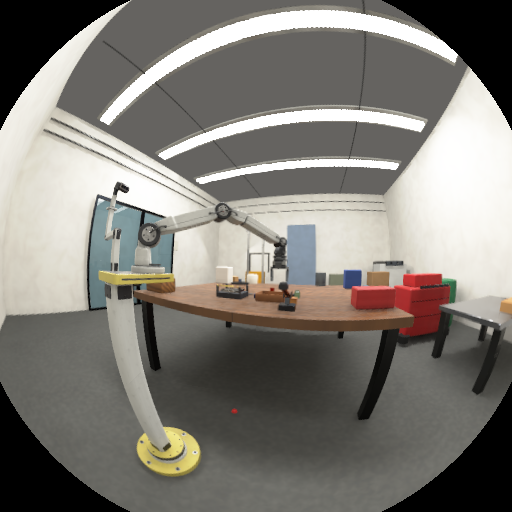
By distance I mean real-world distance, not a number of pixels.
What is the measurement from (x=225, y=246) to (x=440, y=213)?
759.4 cm

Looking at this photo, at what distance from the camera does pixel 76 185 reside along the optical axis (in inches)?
73.60

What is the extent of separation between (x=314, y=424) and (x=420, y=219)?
5.08 metres

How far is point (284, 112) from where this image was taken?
2455 millimetres

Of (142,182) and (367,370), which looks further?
(142,182)

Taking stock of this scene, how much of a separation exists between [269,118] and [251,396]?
4.13 meters

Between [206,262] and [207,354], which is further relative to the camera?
[206,262]

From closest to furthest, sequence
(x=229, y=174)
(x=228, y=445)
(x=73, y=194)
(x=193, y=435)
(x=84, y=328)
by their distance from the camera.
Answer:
(x=228, y=445) → (x=193, y=435) → (x=84, y=328) → (x=73, y=194) → (x=229, y=174)

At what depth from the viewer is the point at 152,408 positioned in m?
0.41

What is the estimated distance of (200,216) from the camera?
0.64m

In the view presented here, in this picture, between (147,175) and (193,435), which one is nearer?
(193,435)

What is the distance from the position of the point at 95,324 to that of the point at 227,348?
2.25 metres

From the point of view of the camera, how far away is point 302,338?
2.29 m

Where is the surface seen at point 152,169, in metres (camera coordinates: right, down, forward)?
(-2.876, -2.403, 3.754)

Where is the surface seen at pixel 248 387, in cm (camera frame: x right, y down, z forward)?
(-6.5, 113.4, 118.0)

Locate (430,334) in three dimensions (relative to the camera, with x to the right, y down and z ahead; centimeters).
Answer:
(271.4, 122.1, 146.6)

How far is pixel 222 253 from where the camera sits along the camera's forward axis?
744.6 cm

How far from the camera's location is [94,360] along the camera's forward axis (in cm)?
96.6

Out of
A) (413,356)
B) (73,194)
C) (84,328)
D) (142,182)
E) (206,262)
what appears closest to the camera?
(413,356)

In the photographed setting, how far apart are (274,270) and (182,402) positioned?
5934mm

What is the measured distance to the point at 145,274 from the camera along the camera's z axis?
478 mm

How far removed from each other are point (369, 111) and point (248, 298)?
12.598ft

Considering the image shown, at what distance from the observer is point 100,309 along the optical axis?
2.45 meters
